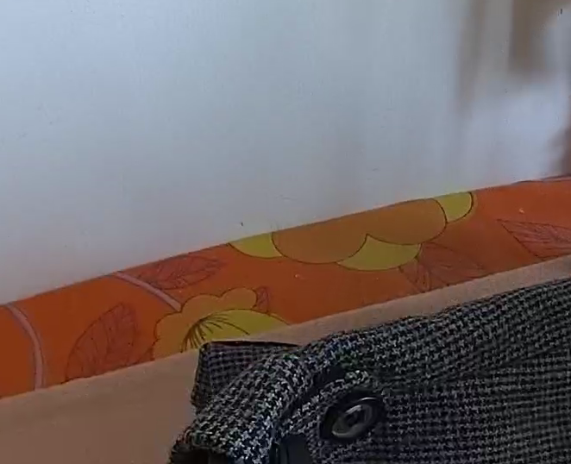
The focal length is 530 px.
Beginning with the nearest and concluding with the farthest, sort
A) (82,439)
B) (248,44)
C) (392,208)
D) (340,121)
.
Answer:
(82,439), (248,44), (340,121), (392,208)

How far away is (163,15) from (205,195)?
0.370ft

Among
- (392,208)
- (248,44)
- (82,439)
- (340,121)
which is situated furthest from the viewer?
(392,208)

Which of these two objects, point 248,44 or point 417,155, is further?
point 417,155

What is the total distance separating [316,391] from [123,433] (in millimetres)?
134

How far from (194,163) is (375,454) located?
8.28 inches

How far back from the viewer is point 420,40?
0.287 m

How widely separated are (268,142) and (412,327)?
0.589 feet

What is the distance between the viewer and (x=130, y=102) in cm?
27.6

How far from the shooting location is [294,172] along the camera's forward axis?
1.060 ft

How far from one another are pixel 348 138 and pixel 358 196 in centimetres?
4.3

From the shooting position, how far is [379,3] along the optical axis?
0.271 meters

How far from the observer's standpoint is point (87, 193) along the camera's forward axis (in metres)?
0.302

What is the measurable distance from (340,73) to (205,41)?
76mm

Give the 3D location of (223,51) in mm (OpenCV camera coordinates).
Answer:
(-31, -97, 272)

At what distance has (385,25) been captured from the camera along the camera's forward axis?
279mm

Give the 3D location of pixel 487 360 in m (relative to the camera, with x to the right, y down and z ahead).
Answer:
(0.062, 0.037, 0.151)

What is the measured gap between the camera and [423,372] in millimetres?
148

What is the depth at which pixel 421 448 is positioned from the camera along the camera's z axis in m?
0.141

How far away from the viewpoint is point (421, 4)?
0.899 ft

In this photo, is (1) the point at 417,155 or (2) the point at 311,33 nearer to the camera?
(2) the point at 311,33

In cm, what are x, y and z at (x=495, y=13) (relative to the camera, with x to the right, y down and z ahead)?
(12.4, -13.4, 28.3)

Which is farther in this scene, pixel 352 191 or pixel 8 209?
pixel 352 191
